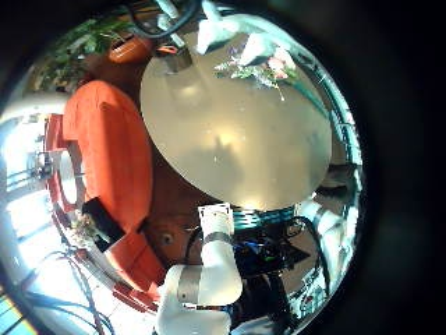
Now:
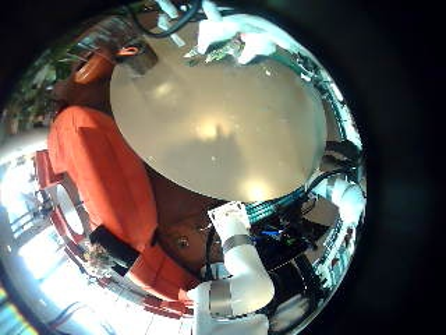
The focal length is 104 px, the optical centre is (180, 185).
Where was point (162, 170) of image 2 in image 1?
[169, 159]
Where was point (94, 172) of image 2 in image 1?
[105, 146]
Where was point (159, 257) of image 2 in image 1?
[141, 245]
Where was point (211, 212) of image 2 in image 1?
[201, 209]
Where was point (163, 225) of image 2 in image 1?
[154, 216]
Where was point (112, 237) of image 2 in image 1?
[103, 212]
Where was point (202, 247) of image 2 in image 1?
[184, 247]
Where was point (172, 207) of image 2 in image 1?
[167, 200]
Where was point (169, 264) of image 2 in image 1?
[148, 255]
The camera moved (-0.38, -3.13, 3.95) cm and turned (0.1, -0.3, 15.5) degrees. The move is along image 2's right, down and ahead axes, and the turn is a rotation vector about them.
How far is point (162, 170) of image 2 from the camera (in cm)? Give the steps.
Same point in image 1: (169, 159)
Lens distortion: small
Corrected for the turn = (169, 159) rotated by (-0.1, 0.3, -15.5) degrees = (163, 163)
Parallax in y = 163 - 170 = -7 px, too small to triangulate
Depth ≈ 30.2 cm
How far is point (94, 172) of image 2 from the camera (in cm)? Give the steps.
Same point in image 1: (105, 146)
Lens distortion: too large to triangulate
Depth ≈ 53.0 cm
